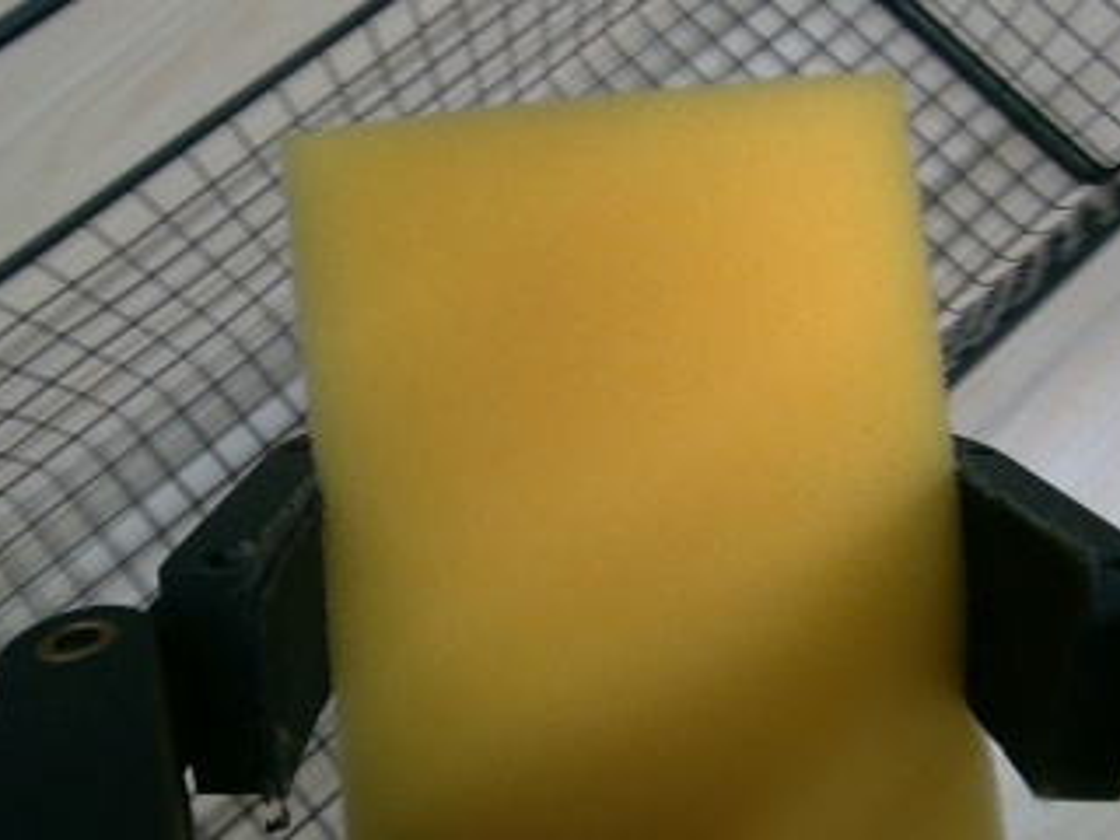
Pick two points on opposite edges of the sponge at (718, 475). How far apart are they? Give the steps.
True span ≈ 6.6 cm
Edge pixels: (328, 513), (945, 454)
Apparent span = √((945 - 328)² + (513 - 454)²) = 620 px
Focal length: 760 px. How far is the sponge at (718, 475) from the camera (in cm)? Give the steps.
Depth = focal length · true span / apparent span = 760 · 6.6 / 620 = 8.1 cm
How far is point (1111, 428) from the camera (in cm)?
22.6
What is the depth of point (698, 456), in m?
0.08
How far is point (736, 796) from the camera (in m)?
0.08
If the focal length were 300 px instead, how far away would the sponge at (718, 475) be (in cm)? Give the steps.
Depth = focal length · true span / apparent span = 300 · 6.6 / 620 = 3.2 cm
